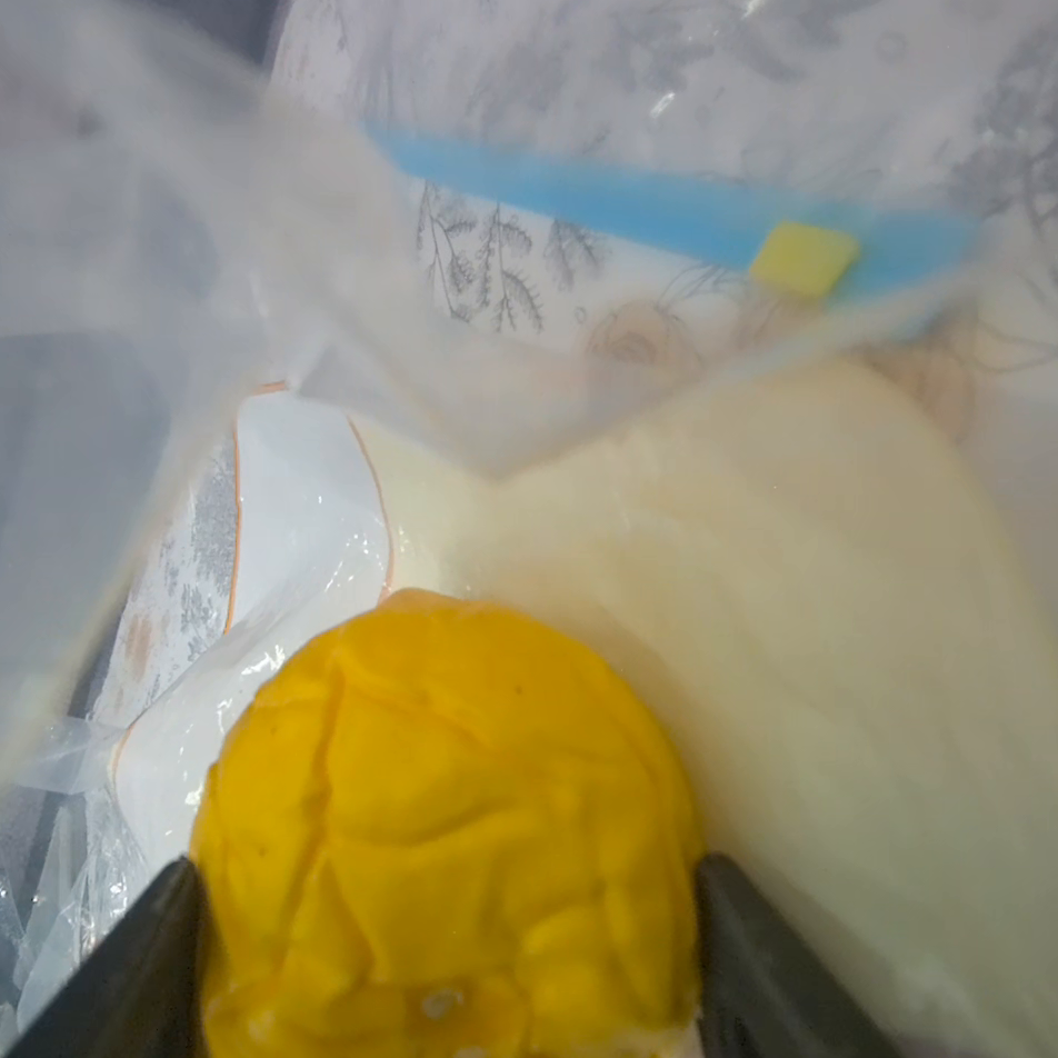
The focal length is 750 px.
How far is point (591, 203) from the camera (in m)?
0.160
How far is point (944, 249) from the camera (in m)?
0.095
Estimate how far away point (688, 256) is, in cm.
13.2
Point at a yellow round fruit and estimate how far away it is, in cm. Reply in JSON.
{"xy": [445, 840], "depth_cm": 7.7}
